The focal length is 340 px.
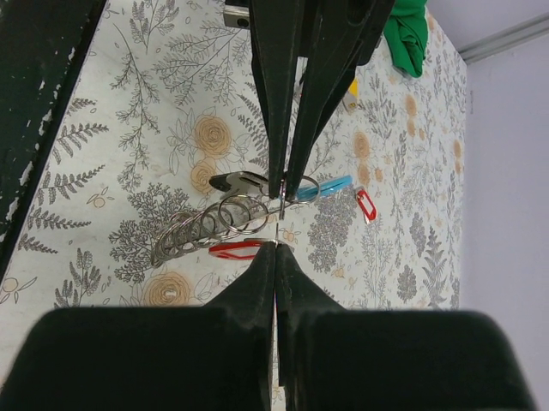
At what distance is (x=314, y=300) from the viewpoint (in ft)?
0.27

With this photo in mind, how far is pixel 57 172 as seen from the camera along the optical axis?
0.23 meters

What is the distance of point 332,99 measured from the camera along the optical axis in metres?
0.17

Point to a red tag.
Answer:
(236,249)

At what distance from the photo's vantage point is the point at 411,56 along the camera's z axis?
1.800ft

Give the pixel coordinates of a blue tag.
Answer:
(330, 185)

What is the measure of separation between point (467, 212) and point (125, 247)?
0.69 m

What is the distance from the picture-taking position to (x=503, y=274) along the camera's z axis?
63.4 centimetres

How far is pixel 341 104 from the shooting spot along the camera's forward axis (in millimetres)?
446

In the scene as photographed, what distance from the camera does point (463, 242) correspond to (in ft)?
2.26

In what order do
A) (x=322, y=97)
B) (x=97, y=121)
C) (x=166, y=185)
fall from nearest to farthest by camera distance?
(x=322, y=97) → (x=97, y=121) → (x=166, y=185)

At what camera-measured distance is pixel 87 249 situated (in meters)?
0.23

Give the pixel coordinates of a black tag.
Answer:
(233,181)

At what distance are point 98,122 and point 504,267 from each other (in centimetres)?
71.1

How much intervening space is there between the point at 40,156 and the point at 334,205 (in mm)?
305

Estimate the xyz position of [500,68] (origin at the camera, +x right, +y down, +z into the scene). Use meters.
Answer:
(0.503, -0.319, 0.748)

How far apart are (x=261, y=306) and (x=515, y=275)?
0.71 m

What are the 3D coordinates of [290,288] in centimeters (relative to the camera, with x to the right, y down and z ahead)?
(0.4, 2.2, 9.3)

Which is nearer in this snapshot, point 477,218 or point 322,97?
point 322,97

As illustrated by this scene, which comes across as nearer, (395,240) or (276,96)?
(276,96)
